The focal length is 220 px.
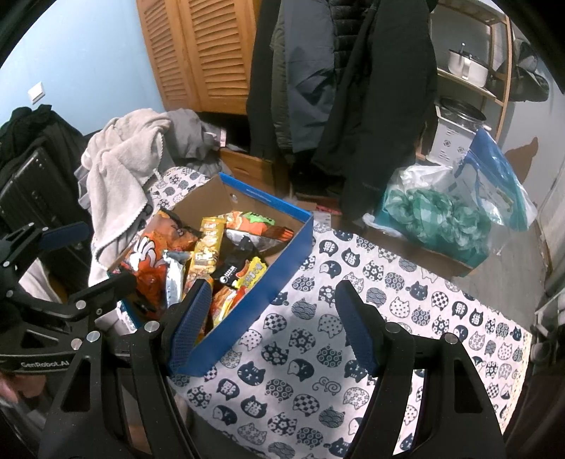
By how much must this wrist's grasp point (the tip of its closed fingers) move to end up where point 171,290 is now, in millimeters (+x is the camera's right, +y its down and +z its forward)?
(-153, 55, 159)

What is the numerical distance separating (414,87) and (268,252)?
0.455 metres

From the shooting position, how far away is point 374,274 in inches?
14.49

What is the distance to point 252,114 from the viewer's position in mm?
645

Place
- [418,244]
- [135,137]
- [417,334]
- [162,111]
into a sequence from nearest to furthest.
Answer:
[417,334]
[418,244]
[135,137]
[162,111]

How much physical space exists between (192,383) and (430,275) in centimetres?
46.7

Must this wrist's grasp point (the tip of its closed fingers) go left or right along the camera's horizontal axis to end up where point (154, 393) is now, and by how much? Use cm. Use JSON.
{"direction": "left", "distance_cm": 3.7}

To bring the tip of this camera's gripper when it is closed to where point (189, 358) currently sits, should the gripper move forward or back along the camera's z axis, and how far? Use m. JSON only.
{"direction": "forward", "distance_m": 0.091}

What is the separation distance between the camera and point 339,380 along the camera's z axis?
26.8 centimetres

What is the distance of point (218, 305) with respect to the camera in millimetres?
278

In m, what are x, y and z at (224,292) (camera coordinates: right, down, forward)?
(-0.069, 0.089, 0.291)

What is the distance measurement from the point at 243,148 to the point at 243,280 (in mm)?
830

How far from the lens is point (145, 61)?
31.08 inches

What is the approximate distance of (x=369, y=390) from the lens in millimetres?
249

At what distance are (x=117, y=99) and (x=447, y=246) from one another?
1515mm

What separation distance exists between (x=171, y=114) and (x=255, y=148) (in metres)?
0.459

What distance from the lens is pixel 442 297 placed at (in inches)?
12.10

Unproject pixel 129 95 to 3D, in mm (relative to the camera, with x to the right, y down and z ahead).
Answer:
(-796, -737, 842)

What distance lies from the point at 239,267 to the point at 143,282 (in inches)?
6.02

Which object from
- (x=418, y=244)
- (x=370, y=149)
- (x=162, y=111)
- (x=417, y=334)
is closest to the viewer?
(x=417, y=334)

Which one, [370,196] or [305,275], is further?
[370,196]

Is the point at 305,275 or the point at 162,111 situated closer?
the point at 305,275

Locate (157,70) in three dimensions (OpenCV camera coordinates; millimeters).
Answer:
(-633, -866, 829)

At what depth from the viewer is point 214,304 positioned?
286 mm

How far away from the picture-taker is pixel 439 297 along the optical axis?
31.0cm

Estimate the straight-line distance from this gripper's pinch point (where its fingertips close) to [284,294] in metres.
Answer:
0.251

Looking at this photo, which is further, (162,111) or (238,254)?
(162,111)
